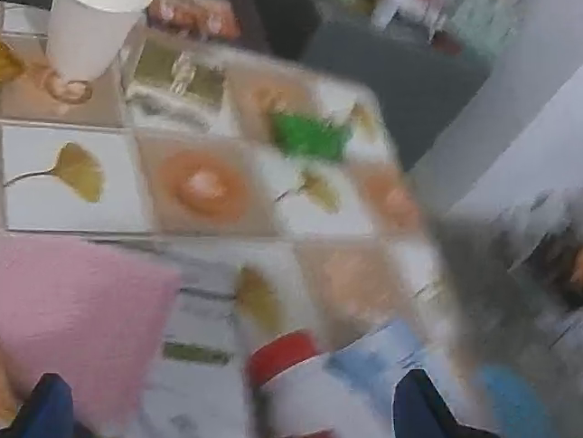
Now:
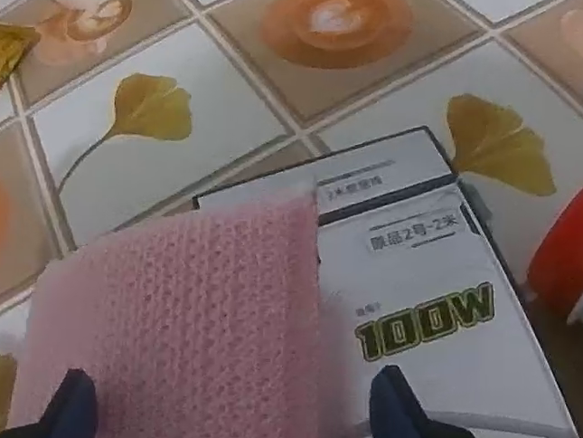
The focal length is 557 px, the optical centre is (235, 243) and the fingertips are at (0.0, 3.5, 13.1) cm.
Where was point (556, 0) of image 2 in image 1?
[335, 240]
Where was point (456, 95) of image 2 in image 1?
[248, 263]
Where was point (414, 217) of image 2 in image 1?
[206, 306]
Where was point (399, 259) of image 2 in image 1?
[192, 321]
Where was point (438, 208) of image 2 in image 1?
[219, 309]
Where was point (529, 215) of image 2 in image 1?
[260, 334]
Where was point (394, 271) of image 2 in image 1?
[187, 325]
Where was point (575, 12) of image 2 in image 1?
[342, 253]
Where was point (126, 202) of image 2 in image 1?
[45, 219]
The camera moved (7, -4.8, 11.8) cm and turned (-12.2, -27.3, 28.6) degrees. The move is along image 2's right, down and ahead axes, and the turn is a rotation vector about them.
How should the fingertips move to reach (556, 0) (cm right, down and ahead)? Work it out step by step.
In image 1: (335, 240)
Lens distortion: too large to triangulate
Estimated depth ≈ 21.1 cm
Right of the camera ≈ 15.0 cm
Down from the camera ≈ -11.3 cm
Offset = (right, down, depth) - fingertips = (15.0, -11.3, 21.1) - (0.0, 3.5, 13.1) = (15.0, -14.8, 8.0) cm
Between the fingers? no
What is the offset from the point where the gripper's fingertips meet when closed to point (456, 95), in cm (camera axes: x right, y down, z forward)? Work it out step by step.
In image 1: (248, 263)
Lens distortion: too large to triangulate
Estimated depth ≈ 19.8 cm
Right of the camera ≈ 8.5 cm
Down from the camera ≈ -5.7 cm
Offset = (right, down, depth) - fingertips = (8.5, -5.7, 19.8) - (0.0, 3.5, 13.1) = (8.5, -9.2, 6.7) cm
Between the fingers? no
